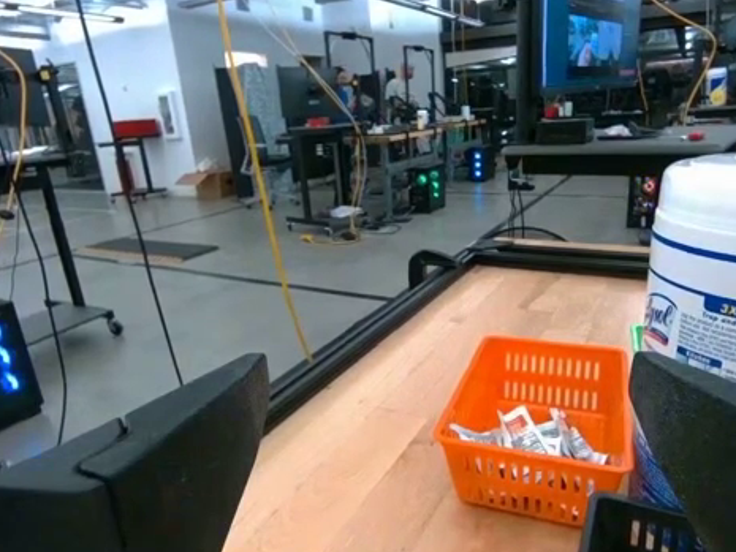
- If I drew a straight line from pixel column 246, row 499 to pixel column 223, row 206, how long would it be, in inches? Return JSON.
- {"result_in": 183.4}
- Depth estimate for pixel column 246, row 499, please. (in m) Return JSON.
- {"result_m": 0.352}
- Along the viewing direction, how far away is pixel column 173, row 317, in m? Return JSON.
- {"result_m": 2.488}
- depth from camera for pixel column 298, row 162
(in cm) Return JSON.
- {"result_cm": 379.0}
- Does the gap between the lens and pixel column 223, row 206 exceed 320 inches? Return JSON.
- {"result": false}
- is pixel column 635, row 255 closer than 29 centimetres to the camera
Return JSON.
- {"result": false}
